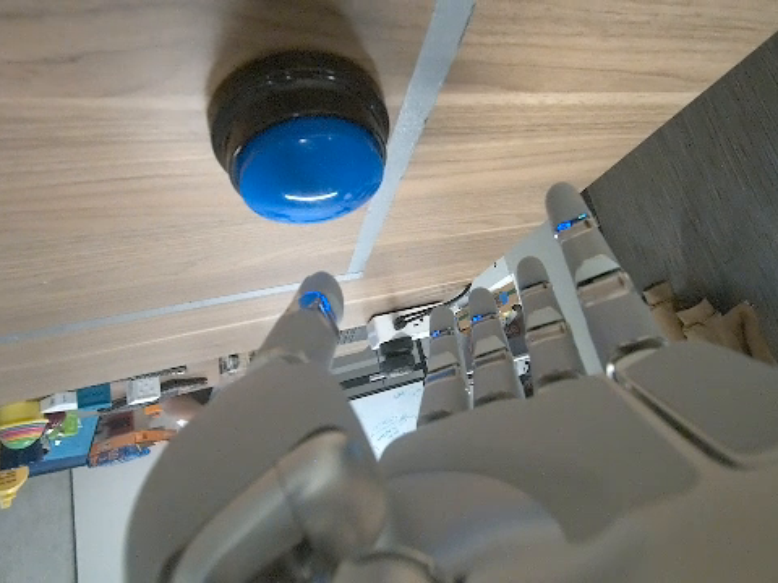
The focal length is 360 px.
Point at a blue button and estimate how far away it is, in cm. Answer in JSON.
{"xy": [310, 164], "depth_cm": 16.2}
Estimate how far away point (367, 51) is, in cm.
15.7
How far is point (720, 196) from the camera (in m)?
1.24
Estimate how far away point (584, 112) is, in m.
0.24
